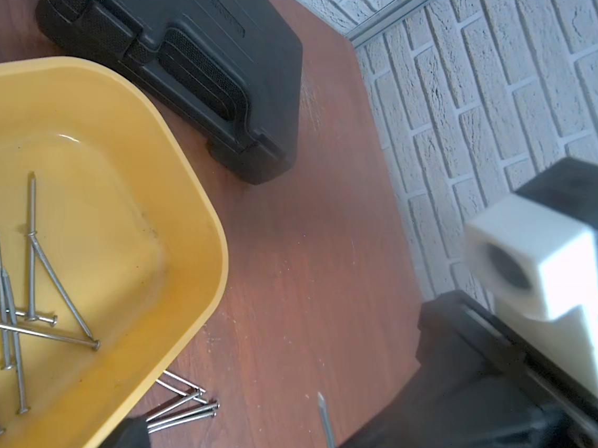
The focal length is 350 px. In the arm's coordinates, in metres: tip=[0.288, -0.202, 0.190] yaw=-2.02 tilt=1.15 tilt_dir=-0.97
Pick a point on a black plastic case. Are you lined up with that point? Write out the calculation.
Black plastic case: at (152, 3)
Where the gripper would land, going straight down: (76, 417)
Offset right in the picture ~ -0.014 m (measured parallel to the ground, though from here the point appears right of the landing spot)
Offset up in the picture ~ 0.252 m
Picture right, in the arm's axes = (cos(yaw), sin(yaw)) = (cos(-2.02), sin(-2.02)) = (-0.434, -0.901)
Picture up, in the arm's axes = (-sin(yaw), cos(yaw)) = (0.901, -0.434)
Move = offset right * picture right + offset up * picture up = -0.014 * (-0.434, -0.901) + 0.252 * (0.901, -0.434) = (0.233, -0.097) m
Goal = tip + move = (0.288, -0.202) + (0.233, -0.097) = (0.521, -0.299) m
Distance to move = sqrt(0.233**2 + (-0.097)**2) = 0.252 m
Lined up (within 0.02 m)? 0.252 >= 0.02, so no
